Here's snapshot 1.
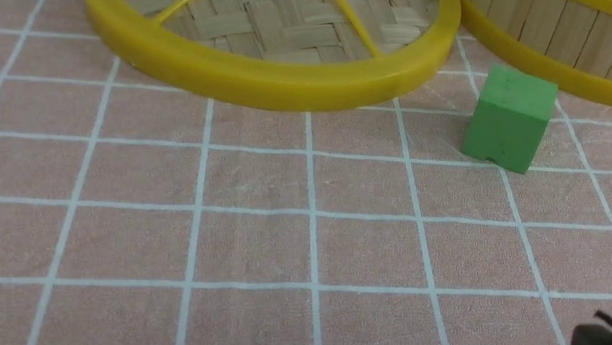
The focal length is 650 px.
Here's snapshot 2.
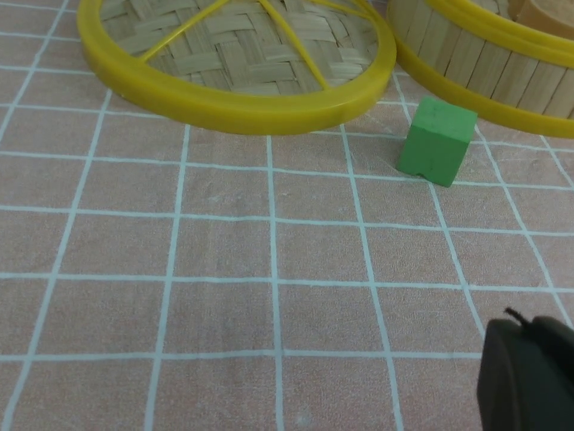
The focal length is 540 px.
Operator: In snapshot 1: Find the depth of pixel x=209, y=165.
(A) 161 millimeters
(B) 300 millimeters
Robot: (B)
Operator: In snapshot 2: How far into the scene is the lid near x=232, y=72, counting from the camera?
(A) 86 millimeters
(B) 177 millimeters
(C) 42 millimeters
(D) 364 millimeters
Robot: (D)
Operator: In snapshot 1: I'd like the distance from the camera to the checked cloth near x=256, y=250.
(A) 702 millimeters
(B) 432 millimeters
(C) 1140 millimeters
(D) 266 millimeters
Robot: (D)
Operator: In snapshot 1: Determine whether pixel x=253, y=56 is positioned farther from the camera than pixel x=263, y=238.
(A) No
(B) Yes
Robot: (B)
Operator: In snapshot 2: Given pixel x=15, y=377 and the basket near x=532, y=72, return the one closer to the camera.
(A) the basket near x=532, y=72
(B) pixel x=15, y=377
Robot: (B)
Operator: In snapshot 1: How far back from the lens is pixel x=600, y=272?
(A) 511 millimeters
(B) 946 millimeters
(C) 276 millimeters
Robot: (C)
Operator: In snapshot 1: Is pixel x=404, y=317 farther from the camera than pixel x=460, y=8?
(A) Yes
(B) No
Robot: (B)
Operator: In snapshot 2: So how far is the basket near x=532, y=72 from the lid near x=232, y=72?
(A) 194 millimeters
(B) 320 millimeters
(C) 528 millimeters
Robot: (A)
